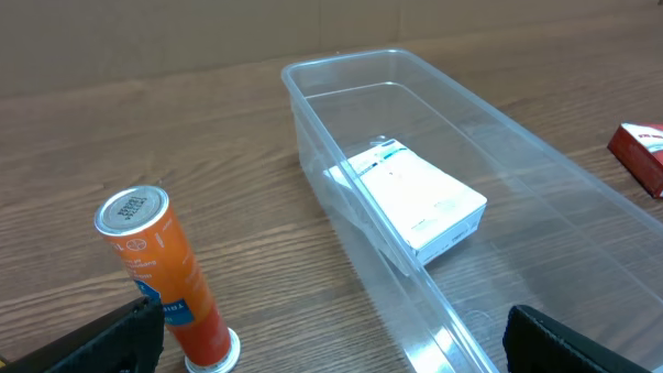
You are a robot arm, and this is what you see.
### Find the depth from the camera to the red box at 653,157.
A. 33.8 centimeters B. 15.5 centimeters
A.

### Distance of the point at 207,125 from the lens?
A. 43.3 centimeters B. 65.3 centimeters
A.

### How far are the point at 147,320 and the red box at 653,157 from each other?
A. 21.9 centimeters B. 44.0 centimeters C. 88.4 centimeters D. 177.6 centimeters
B.

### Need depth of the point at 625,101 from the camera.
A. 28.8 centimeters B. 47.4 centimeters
B.

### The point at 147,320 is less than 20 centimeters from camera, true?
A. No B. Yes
B.

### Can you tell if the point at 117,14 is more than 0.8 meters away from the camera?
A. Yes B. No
B.

